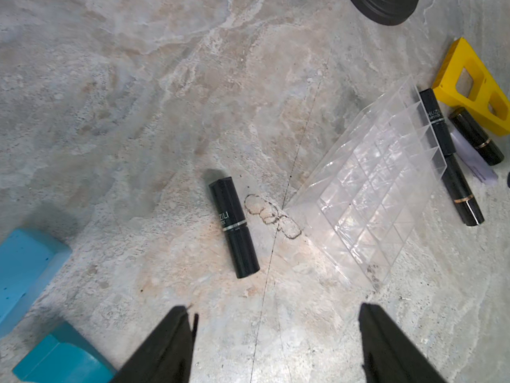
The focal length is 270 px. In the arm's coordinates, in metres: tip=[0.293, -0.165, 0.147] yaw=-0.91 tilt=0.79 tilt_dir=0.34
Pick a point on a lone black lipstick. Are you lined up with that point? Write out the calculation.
Lone black lipstick: pixel (233, 227)
Where the gripper would land if it went straight down: (224, 275)
Offset right in the picture ~ 0.003 m
Offset up in the picture ~ 0.035 m
Picture right, in the arm's axes = (cos(yaw), sin(yaw)) = (cos(-0.91), sin(-0.91)) = (0.614, -0.790)
Picture up, in the arm's axes = (-sin(yaw), cos(yaw)) = (0.790, 0.614)
Move = offset right * picture right + offset up * picture up = 0.003 * (0.614, -0.790) + 0.035 * (0.790, 0.614) = (0.029, 0.019) m
New position = tip + move = (0.293, -0.165) + (0.029, 0.019) = (0.322, -0.146) m
Length of the move = sqrt(0.029**2 + 0.019**2) = 0.035 m
Lined up (within 0.02 m)? 0.035 >= 0.02, so no
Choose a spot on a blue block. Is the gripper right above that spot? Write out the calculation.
Blue block: pixel (3, 286)
Where the gripper would land if it went straight down: (224, 275)
Offset right in the picture ~ -0.132 m
Offset up in the picture ~ 0.001 m
Picture right, in the arm's axes = (cos(yaw), sin(yaw)) = (cos(-0.91), sin(-0.91)) = (0.614, -0.790)
Picture up, in the arm's axes = (-sin(yaw), cos(yaw)) = (0.790, 0.614)
Move = offset right * picture right + offset up * picture up = -0.132 * (0.614, -0.790) + 0.001 * (0.790, 0.614) = (-0.080, 0.105) m
New position = tip + move = (0.293, -0.165) + (-0.080, 0.105) = (0.213, -0.060) m
Length of the move = sqrt((-0.080)**2 + 0.105**2) = 0.132 m
Lined up (within 0.02 m)? 0.132 >= 0.02, so no
